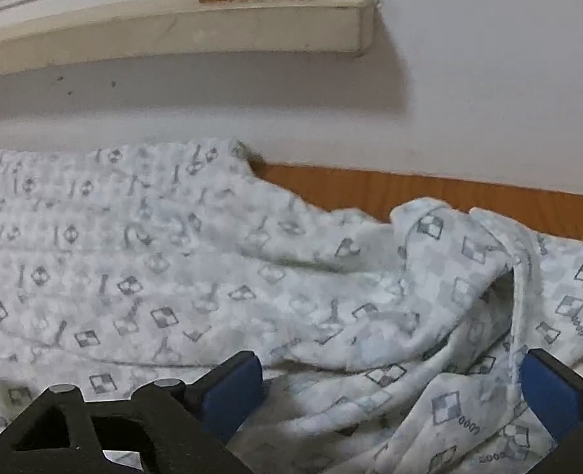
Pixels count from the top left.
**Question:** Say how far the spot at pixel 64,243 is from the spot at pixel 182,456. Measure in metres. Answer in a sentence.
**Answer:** Measured in 3D, the distance from the spot at pixel 64,243 to the spot at pixel 182,456 is 0.211 m.

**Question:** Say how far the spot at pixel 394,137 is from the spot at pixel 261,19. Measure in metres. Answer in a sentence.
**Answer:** Measured in 3D, the distance from the spot at pixel 394,137 to the spot at pixel 261,19 is 0.113 m.

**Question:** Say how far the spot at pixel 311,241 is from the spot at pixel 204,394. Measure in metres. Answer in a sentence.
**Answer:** Measured in 3D, the distance from the spot at pixel 311,241 to the spot at pixel 204,394 is 0.124 m.

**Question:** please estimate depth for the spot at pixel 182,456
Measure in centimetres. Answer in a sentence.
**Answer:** From where the picture was taken, the spot at pixel 182,456 is about 6.9 cm away.

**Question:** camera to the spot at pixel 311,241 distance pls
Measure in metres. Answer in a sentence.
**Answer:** In camera coordinates, the spot at pixel 311,241 has a depth of 0.214 m.

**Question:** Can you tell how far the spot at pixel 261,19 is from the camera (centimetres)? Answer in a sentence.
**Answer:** The estimated depth of the spot at pixel 261,19 from the camera is 25.1 cm.

